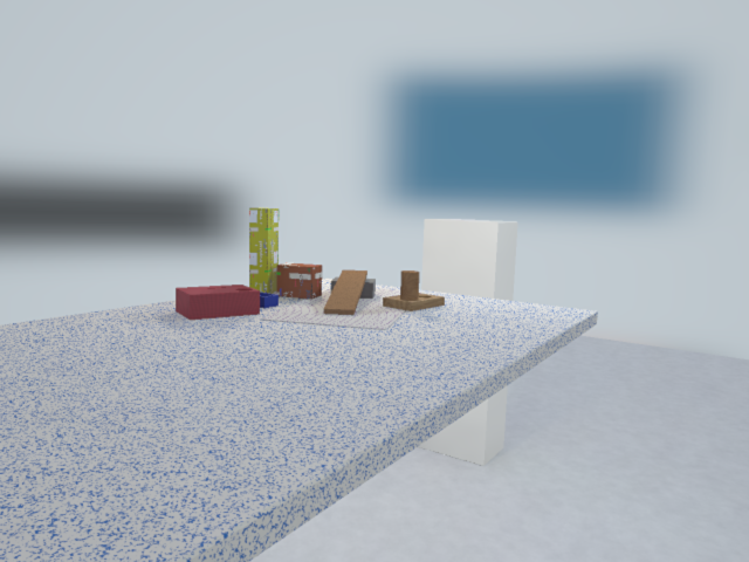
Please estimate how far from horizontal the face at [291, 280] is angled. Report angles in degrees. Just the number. 90
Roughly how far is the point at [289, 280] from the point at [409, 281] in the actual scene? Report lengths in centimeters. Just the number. 25.2
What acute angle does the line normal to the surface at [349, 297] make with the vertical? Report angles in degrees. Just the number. 10
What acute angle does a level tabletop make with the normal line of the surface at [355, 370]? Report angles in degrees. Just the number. 90
